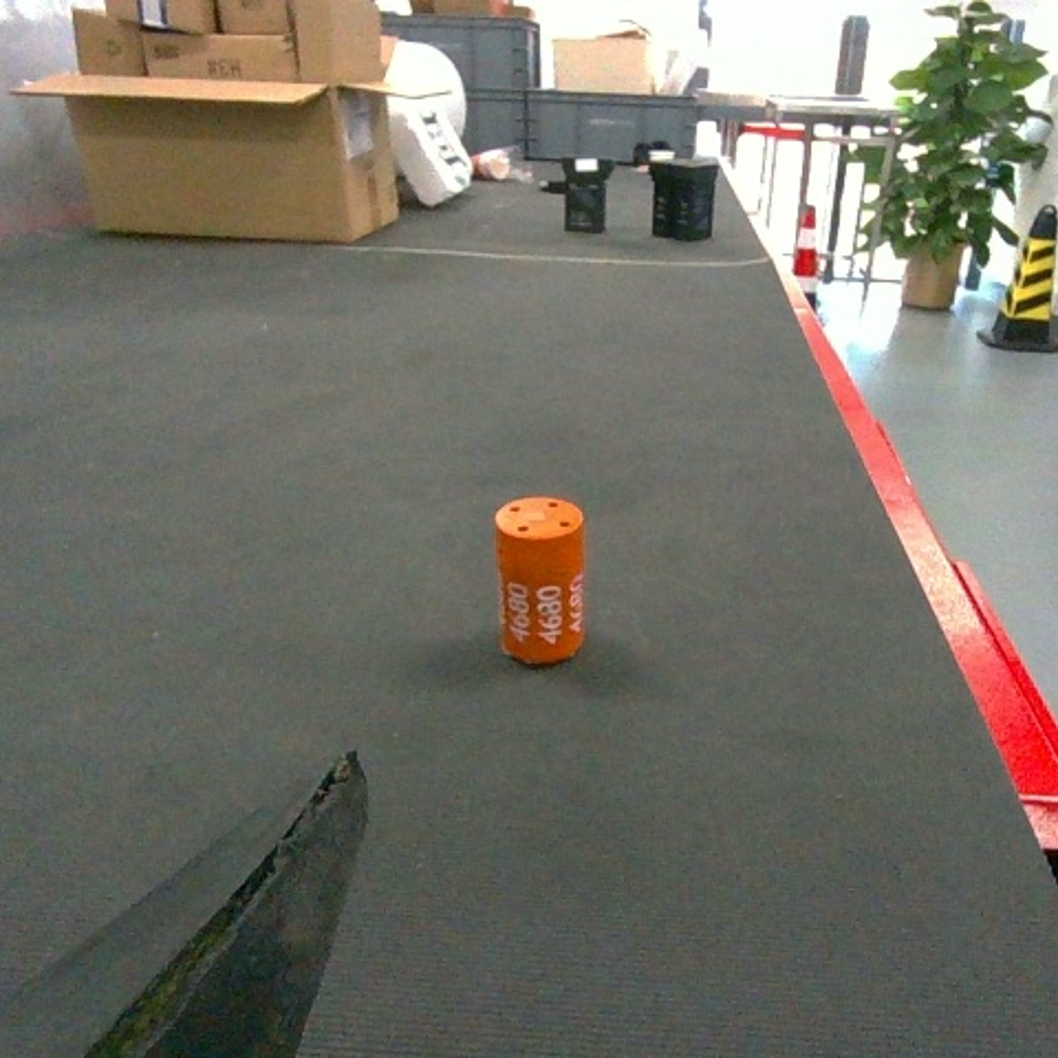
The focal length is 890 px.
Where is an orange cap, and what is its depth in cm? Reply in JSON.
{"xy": [541, 583], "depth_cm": 44.2}
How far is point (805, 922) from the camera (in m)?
0.333
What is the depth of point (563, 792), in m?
0.388
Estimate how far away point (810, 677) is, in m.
0.467
